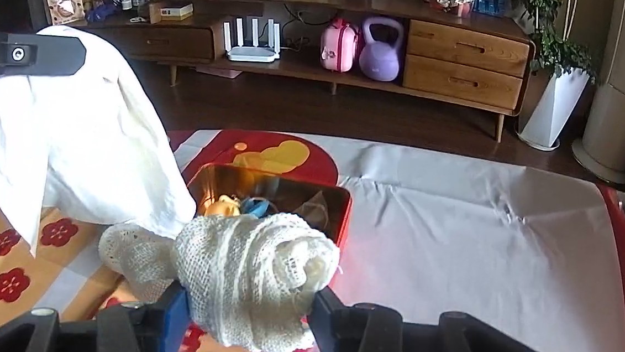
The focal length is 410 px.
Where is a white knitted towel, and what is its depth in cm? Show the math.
Position in the image: (252, 274)
Edge pixels: (219, 216), (219, 341)
Size in pixels = 341 - 216 = 125 px
Real size: about 4.1 cm
Depth = focal length * real size / size in pixels = 410 * 4.1 / 125 = 13.4 cm
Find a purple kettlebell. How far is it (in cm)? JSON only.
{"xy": [381, 60], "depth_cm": 153.3}
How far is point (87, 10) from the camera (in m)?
2.084
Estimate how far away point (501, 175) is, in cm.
54.6
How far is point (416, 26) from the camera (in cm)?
138.8
